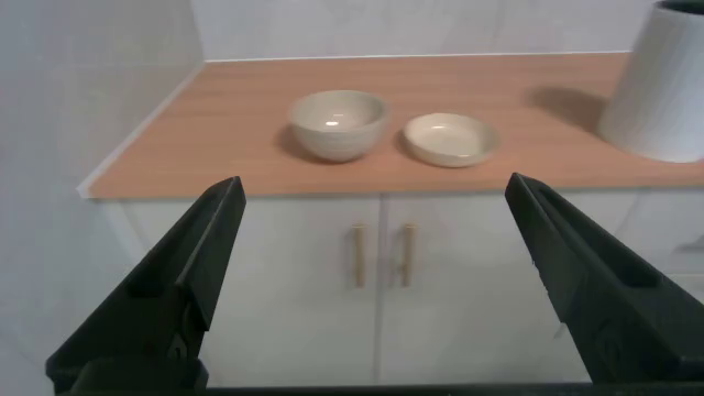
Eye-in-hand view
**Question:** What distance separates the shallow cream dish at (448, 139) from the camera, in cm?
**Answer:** ~50.3 cm

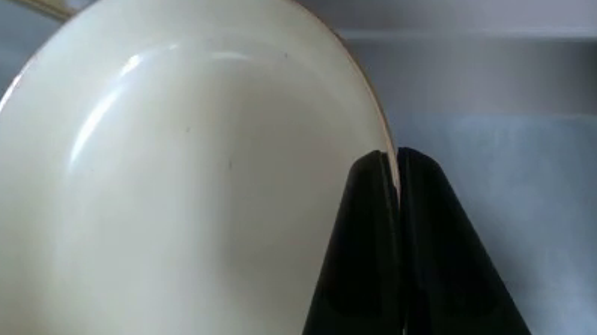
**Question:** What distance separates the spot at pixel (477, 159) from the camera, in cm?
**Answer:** ~79.0 cm

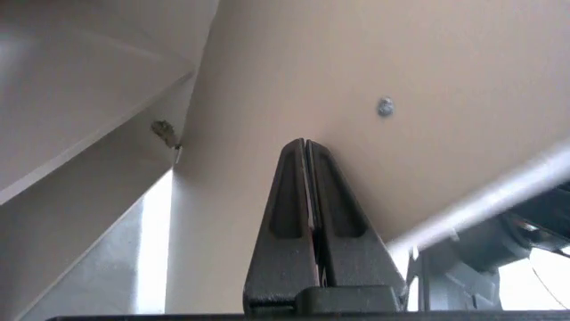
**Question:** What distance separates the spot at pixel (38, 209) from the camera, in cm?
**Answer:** ~44.5 cm

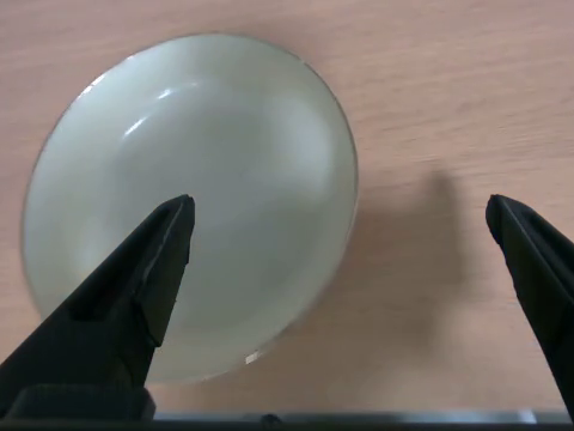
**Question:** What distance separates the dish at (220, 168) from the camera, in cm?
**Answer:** ~20.4 cm

